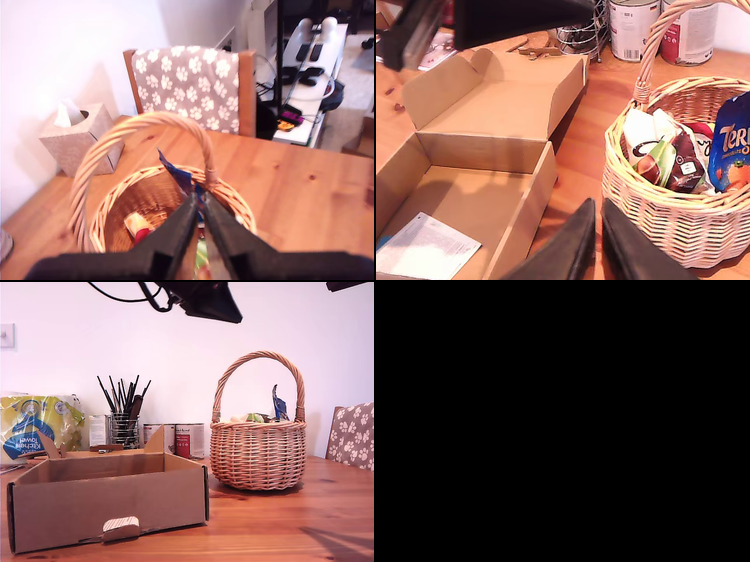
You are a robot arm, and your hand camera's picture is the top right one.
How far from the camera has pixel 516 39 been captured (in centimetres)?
81.4

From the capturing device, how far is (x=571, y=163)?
544mm

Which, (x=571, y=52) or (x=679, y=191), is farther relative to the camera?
(x=571, y=52)

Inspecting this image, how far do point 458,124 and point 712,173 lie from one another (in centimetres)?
36.8

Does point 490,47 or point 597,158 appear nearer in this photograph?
point 597,158

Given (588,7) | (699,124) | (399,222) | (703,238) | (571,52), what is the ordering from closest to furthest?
(588,7), (703,238), (699,124), (399,222), (571,52)

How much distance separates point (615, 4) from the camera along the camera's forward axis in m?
0.687

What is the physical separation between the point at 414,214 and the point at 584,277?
45.4 centimetres

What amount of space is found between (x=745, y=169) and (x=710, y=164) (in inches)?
1.22

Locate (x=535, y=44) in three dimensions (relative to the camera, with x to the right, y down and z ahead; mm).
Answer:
(-58, -205, 792)

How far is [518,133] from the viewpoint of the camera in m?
0.521

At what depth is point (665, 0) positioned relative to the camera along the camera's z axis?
667mm

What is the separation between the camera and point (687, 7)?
1.082 feet

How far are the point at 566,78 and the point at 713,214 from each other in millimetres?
316

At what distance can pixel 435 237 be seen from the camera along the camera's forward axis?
1.546 feet

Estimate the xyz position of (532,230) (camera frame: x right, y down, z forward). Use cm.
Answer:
(-3.6, 10.6, 44.2)

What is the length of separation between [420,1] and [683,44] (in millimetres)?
553

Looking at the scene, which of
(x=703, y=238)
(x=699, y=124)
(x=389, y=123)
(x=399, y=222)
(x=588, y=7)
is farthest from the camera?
(x=389, y=123)

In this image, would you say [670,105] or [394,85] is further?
[394,85]

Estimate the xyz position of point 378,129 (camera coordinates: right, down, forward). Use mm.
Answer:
(-315, -18, 667)

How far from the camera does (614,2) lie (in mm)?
691

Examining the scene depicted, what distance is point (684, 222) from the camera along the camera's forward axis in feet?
1.085

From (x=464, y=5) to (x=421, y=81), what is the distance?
1.216 ft
